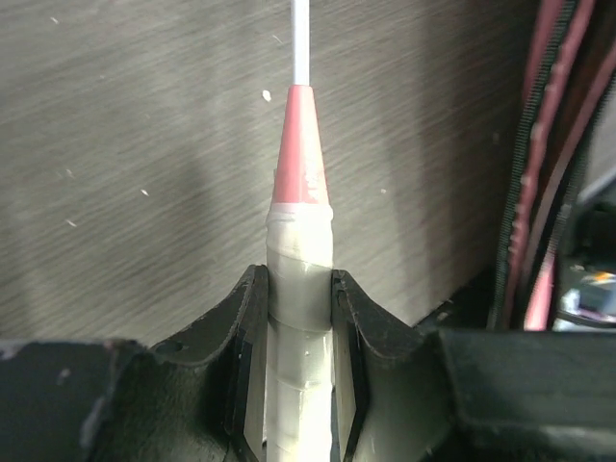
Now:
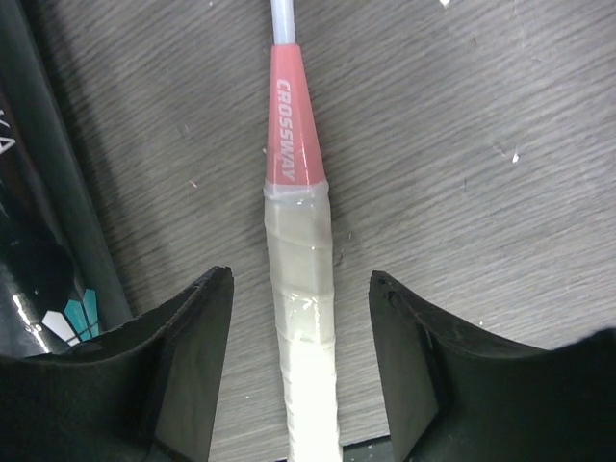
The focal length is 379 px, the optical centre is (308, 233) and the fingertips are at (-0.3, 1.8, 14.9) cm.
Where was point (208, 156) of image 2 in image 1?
[89, 197]
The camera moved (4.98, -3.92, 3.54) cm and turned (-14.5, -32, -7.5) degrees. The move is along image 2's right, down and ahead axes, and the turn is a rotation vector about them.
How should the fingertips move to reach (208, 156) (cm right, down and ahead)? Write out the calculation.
Same point in image 1: (89, 197)
Lens distortion: small
Corrected for the turn = (89, 197) rotated by (14.5, 32, 7.5) degrees = (328, 92)
Disparity in x = 328 - 208 = 120 px
Pixels from centre = 328 - 308 = 20 px
Depth = (focal length × move right - pixels from centre × move ahead) / disparity = (379 × 4.98 - 20 × 3.54) / 120 = (1887.42 - 70.8) / 120 = 1816.62 / 120 = 15.1 cm
Right of the camera = (x - centre x) × depth / focal length = (208 - 308) × 15.1 / 379 = -4.0 cm
Down from the camera = (y - centre y) × depth / focal length = (156 - 233) × 15.1 / 379 = -3.1 cm
Offset = (right, down, depth) - fingertips = (-4.0, -3.1, 15.1) - (-0.3, 1.8, 14.9) = (-3.7, -4.9, 0.2) cm
Between the fingers? no
